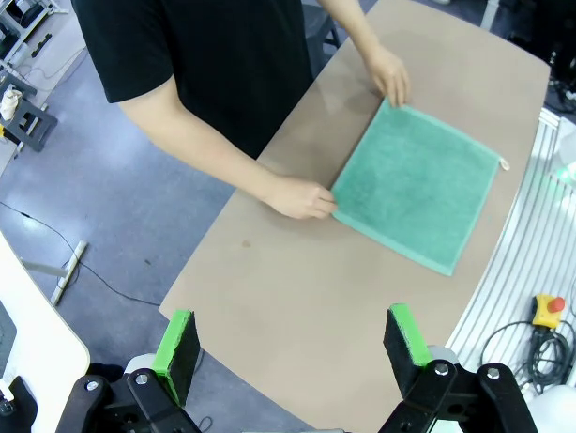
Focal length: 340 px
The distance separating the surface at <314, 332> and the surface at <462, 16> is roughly 2.399 meters.
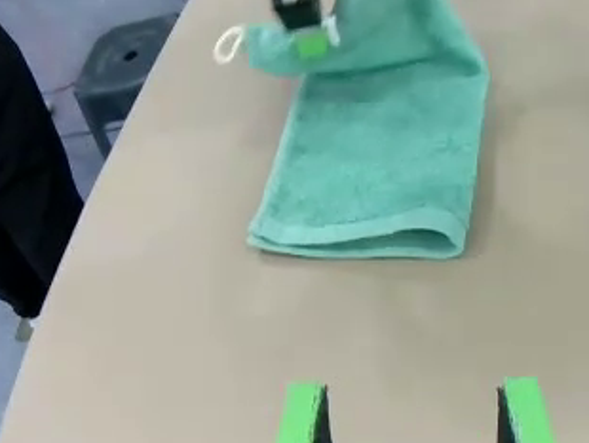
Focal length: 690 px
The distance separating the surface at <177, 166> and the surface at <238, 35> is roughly 0.177 meters.
